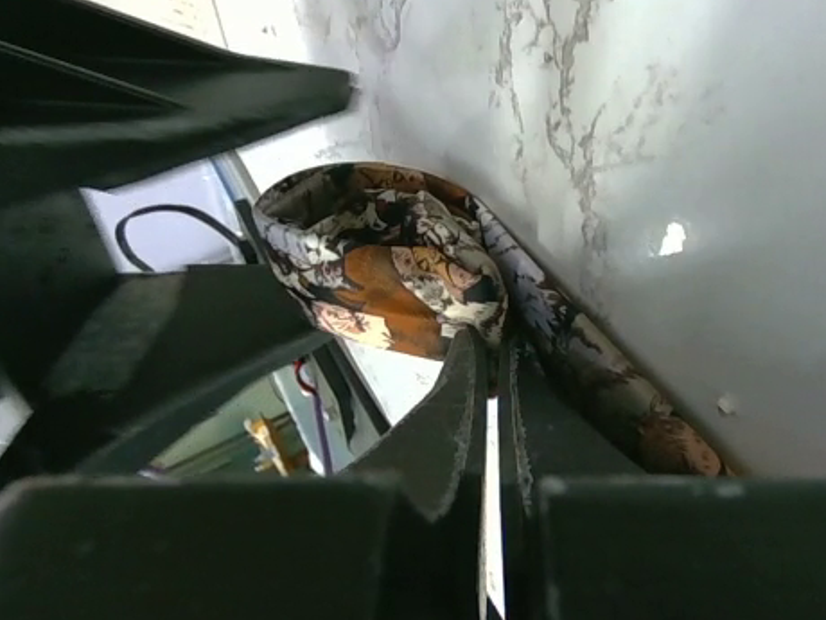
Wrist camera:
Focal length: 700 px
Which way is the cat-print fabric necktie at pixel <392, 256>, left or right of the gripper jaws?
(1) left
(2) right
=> (1) left
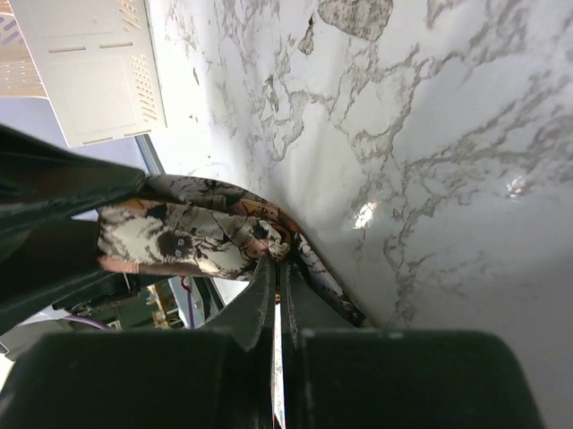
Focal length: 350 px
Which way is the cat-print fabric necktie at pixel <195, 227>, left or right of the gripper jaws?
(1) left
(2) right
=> (1) left
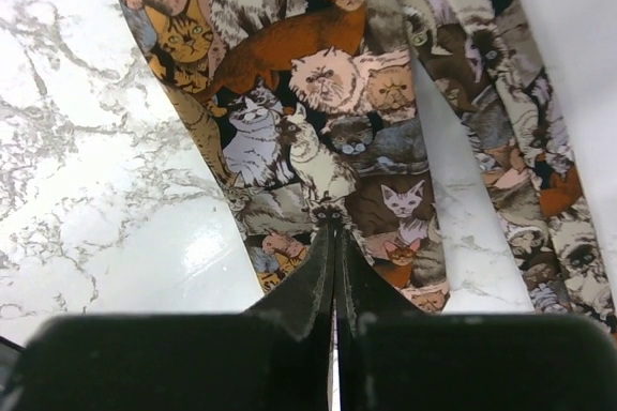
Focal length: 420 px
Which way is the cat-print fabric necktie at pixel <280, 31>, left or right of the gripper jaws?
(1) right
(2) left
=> (2) left
